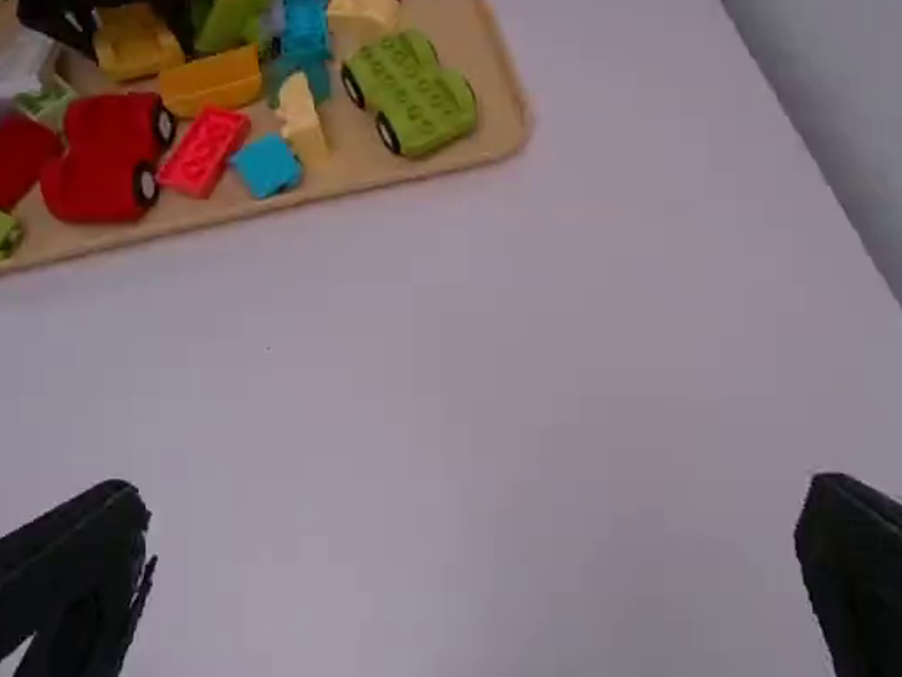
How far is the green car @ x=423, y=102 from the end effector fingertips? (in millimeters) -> ~369 mm
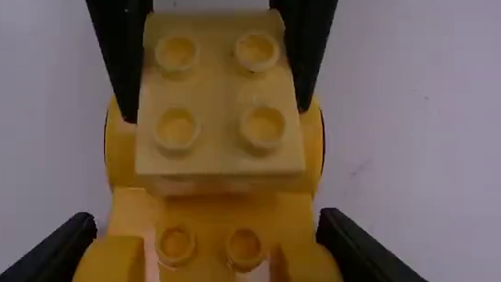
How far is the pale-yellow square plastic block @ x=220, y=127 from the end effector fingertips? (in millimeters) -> ~36 mm
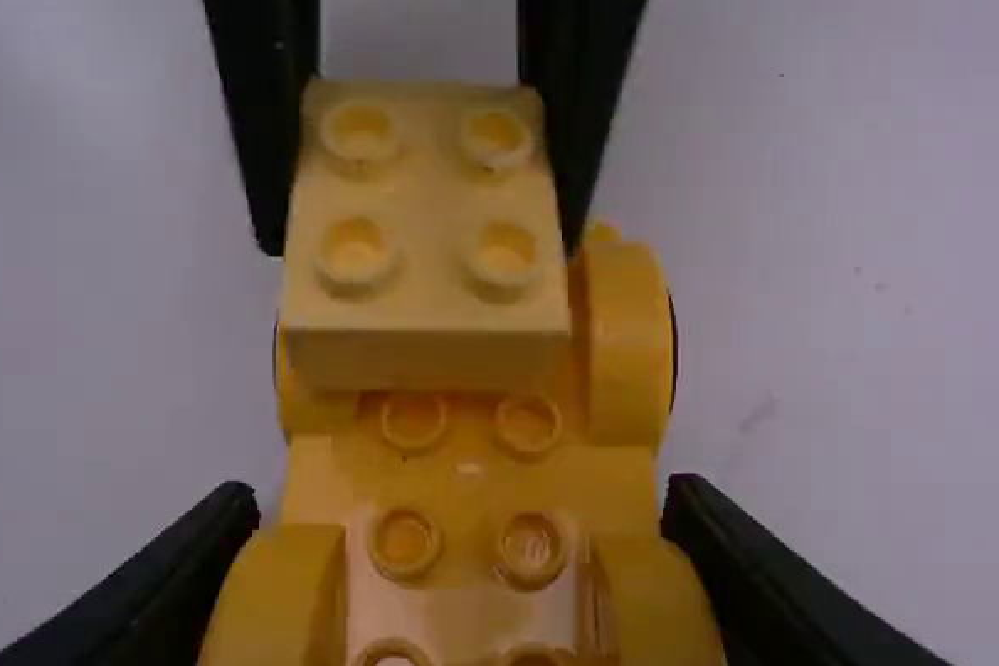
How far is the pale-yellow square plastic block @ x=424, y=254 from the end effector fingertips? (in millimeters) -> ~43 mm
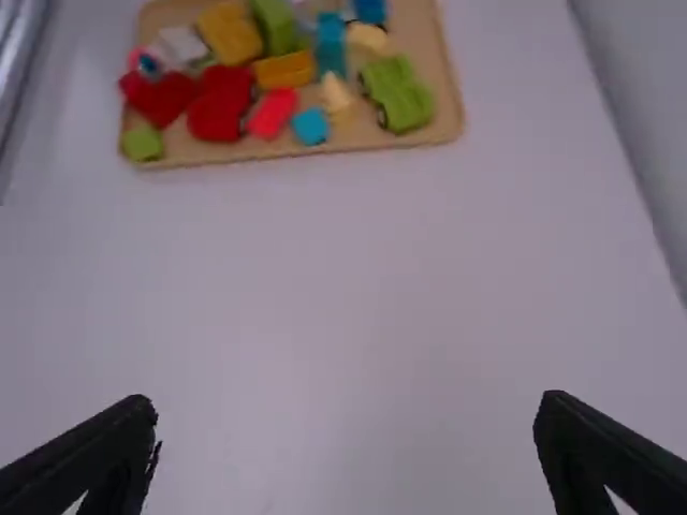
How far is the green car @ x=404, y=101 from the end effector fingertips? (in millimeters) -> ~413 mm
